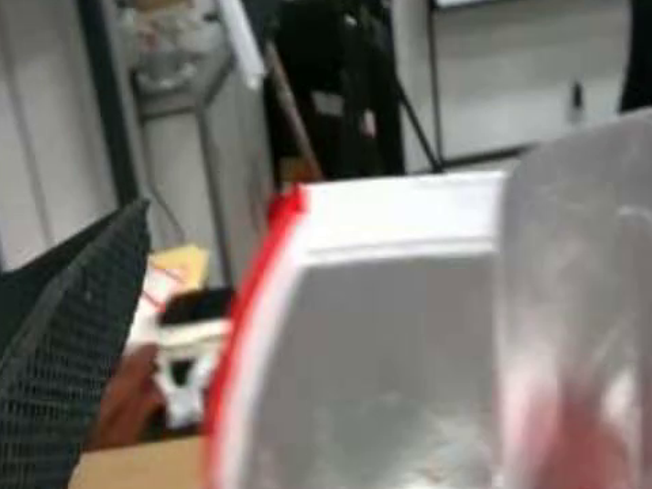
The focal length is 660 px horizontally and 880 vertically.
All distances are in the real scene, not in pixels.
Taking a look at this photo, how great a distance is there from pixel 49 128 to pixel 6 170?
147mm

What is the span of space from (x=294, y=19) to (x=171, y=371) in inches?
67.01

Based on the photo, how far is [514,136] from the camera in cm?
275.8

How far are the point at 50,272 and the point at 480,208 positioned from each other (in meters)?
0.285

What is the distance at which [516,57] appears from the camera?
263.8cm

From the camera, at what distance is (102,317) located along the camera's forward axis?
4.14 inches

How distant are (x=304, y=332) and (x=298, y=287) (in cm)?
1.9

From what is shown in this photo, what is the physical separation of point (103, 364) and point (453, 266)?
10.26 inches

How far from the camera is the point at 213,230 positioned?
1.853 metres

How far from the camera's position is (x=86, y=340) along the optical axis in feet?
0.328

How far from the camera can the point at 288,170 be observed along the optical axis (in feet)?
9.332

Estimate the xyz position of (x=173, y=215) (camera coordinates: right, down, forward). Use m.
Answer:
(-0.405, -0.061, 1.788)

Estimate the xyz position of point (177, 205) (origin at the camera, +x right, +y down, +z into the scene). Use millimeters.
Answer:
(-398, -81, 1806)

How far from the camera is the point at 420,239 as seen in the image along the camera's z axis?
1.133 ft

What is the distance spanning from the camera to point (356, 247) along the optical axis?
0.340 m

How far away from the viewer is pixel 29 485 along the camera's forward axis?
85 millimetres

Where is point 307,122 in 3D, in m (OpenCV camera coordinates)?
(-0.073, -0.385, 2.752)
